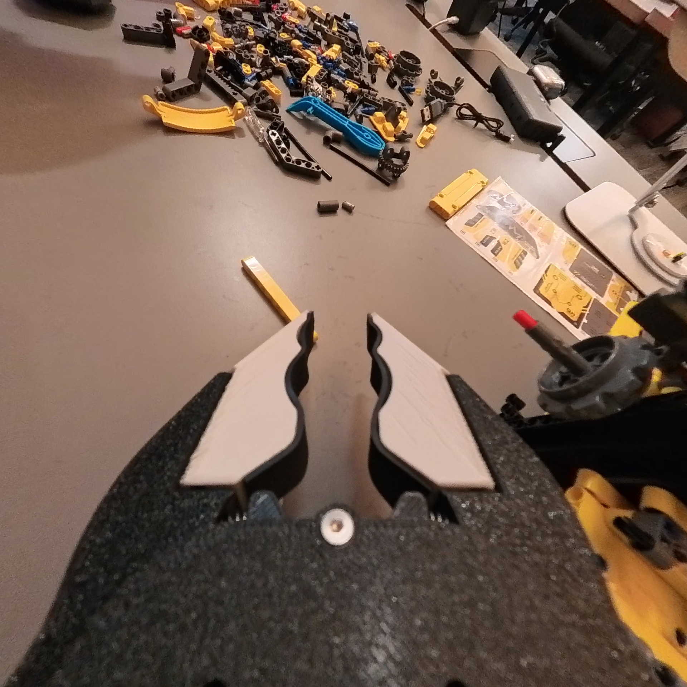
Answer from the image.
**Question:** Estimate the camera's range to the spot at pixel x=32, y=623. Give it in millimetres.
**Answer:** 105 millimetres.

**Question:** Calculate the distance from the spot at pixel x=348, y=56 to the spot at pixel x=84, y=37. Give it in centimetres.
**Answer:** 25.4 centimetres.

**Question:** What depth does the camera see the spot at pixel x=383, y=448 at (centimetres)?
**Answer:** 7.1 centimetres.

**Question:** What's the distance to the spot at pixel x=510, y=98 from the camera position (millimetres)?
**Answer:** 392 millimetres.

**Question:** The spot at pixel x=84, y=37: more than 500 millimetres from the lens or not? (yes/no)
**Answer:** No.

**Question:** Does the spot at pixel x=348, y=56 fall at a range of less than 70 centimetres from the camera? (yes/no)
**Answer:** Yes.

